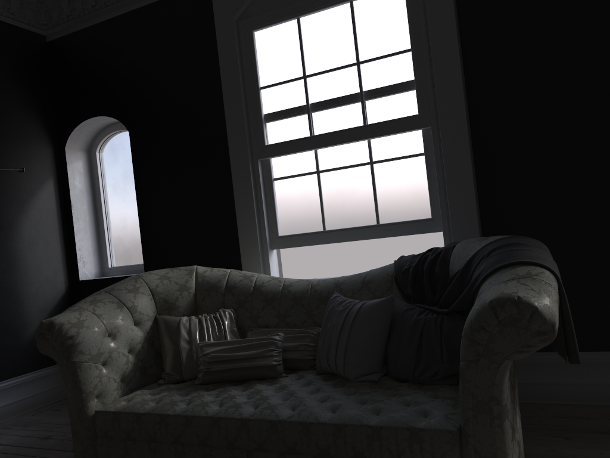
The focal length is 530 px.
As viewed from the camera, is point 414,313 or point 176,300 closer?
point 414,313

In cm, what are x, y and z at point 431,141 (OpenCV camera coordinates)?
(87, -68, 365)

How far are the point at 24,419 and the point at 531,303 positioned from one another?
424 centimetres

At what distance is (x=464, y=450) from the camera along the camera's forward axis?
207 centimetres

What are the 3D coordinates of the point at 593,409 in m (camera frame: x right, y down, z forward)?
(1.77, 1.04, 3.24)

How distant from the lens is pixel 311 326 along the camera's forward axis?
11.0 ft

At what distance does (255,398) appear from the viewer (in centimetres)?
270

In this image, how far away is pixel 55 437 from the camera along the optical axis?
3858 mm

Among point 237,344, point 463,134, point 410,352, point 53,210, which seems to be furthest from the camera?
point 53,210

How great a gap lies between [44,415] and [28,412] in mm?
245

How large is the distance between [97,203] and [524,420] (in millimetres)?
4385

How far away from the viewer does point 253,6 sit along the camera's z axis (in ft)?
13.6

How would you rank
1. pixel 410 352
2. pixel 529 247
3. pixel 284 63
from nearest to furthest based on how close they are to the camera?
1. pixel 529 247
2. pixel 410 352
3. pixel 284 63

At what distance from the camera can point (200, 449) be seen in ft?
8.60

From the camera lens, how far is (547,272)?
2174 mm

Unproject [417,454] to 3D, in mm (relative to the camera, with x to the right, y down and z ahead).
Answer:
(457, 867, 2136)

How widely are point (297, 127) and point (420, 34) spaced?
1.09m

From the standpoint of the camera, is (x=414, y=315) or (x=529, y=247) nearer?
(x=529, y=247)

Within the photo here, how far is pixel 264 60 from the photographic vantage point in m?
4.13

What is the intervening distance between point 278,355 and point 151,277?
1.11 metres

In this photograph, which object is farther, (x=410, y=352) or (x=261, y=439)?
(x=410, y=352)

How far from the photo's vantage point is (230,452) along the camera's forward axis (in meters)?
2.55

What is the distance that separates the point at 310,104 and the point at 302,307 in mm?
1566
